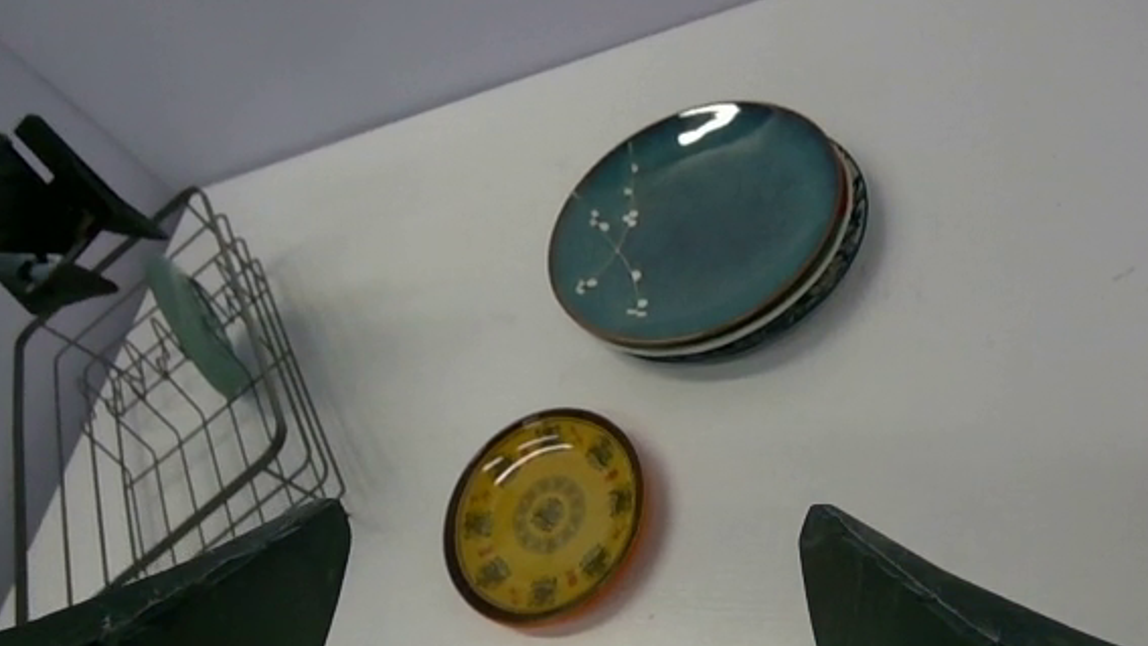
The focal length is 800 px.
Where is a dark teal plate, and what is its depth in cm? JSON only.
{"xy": [707, 217], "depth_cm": 57.5}
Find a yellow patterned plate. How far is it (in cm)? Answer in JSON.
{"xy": [545, 507], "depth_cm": 54.4}
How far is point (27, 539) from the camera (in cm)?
83.4
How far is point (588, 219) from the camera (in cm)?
61.0
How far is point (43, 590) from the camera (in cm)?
76.5
